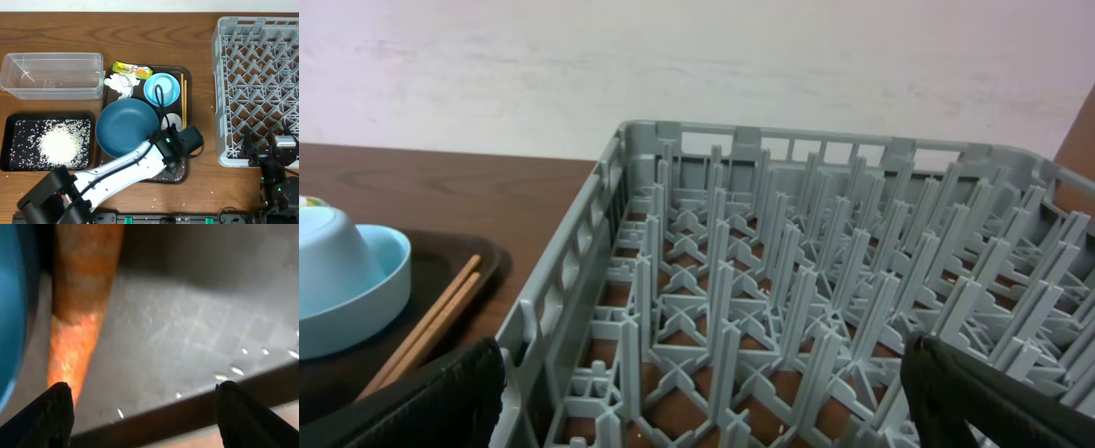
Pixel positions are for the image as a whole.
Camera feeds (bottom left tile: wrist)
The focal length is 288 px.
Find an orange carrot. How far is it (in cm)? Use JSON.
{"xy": [81, 269], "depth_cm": 11.5}
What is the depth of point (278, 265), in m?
0.12
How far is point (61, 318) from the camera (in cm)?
12.8
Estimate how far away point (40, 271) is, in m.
0.13
